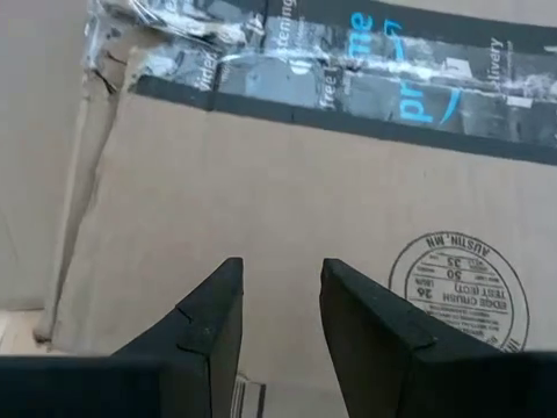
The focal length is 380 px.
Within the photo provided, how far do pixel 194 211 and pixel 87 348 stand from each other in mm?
103

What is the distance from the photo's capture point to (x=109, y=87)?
0.256 meters

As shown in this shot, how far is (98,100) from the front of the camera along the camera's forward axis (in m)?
0.254

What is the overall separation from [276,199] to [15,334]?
0.180m

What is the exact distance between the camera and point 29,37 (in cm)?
25.8

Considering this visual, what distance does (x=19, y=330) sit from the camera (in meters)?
0.213

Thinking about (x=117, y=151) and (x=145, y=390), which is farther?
(x=117, y=151)

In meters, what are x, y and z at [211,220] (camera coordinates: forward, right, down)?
(0.239, -0.043, 0.007)

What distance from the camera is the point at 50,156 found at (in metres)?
0.241

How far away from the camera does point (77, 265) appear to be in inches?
8.92

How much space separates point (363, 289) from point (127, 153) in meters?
0.207

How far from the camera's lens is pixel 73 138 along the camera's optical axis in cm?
24.6

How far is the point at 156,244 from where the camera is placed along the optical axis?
0.233 m

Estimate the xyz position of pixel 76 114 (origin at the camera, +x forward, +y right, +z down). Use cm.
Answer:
(25.0, -14.0, -6.6)

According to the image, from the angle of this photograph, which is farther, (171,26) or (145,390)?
(171,26)

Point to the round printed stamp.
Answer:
(460, 279)

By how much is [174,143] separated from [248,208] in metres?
0.067

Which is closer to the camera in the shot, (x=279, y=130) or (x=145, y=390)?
(x=145, y=390)
